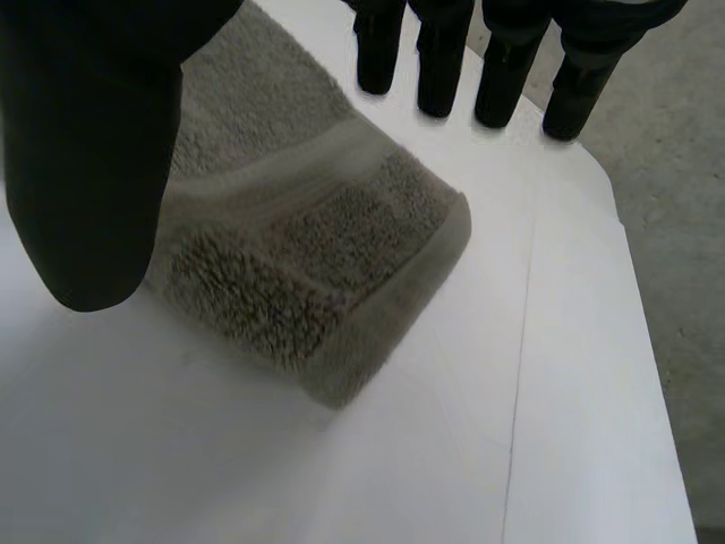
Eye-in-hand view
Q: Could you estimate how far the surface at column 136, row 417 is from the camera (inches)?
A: 5.0
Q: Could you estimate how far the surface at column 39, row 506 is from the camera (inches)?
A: 4.2
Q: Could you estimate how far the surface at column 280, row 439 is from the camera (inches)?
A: 5.8
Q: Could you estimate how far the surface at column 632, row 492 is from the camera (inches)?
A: 9.0
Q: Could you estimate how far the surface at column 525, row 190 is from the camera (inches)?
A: 15.1
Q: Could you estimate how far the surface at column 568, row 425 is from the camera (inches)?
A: 9.1
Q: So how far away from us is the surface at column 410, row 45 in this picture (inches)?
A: 18.0
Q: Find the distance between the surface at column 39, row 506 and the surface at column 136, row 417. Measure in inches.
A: 1.1
